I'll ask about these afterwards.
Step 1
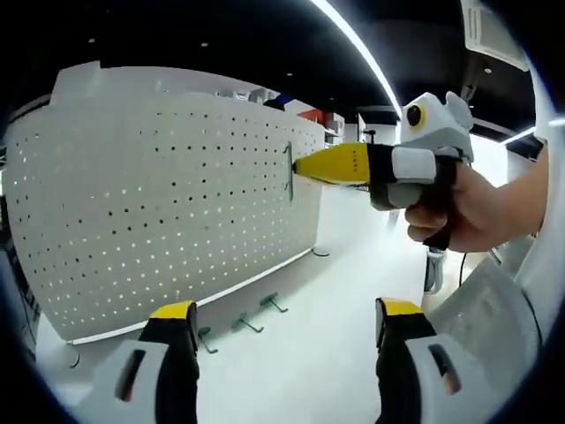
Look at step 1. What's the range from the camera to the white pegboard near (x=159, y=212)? That's 22.5 centimetres.
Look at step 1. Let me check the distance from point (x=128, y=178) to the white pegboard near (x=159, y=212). roughly 6.9 centimetres
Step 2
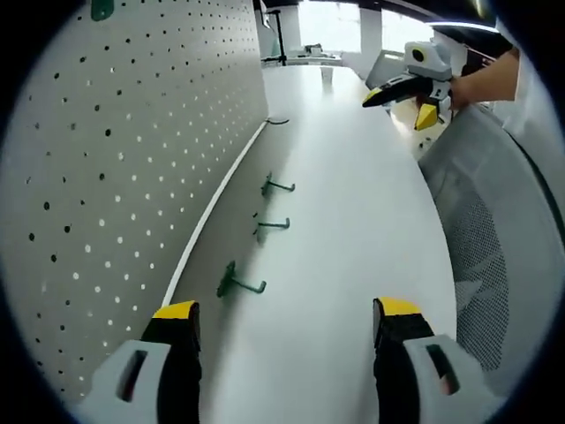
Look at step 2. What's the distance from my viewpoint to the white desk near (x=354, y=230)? The camera is 22.4 centimetres from the white desk near (x=354, y=230).
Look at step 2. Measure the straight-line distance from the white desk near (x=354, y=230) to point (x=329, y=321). 11.6 centimetres or so.
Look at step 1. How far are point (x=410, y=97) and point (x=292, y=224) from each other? 467.9 centimetres or so.
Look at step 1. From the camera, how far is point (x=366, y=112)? About 436.2 centimetres.
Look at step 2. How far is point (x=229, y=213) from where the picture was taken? Depth: 26.0 centimetres.
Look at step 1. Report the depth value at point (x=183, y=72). Approximately 182.6 centimetres.
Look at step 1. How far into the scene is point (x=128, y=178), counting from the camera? Maybe 17.9 centimetres.
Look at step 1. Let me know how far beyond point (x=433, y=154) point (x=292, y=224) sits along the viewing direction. Looks like 37.7 centimetres.
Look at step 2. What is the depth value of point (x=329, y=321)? Looks like 16.0 centimetres.
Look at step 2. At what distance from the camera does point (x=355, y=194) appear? I'd estimate 26.1 centimetres.
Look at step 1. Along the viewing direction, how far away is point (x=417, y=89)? Looks like 249.1 centimetres.
